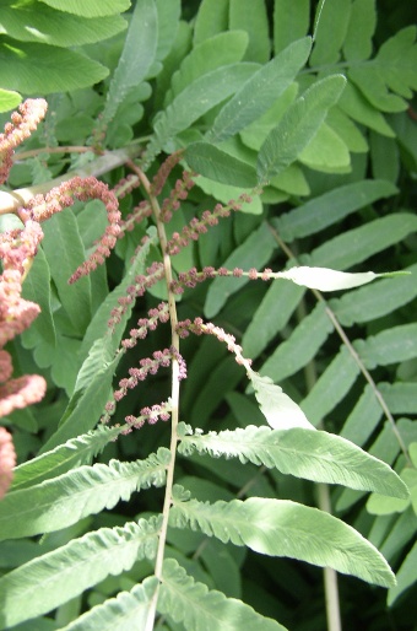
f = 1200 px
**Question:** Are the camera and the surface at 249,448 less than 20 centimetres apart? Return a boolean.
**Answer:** False

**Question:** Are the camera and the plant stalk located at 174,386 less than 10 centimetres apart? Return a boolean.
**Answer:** False

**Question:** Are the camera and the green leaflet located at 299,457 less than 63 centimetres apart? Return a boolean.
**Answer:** True

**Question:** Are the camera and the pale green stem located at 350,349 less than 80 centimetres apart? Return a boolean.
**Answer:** True

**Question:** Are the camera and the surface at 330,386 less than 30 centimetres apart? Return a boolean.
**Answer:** False

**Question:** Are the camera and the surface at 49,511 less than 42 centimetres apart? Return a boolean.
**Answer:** True

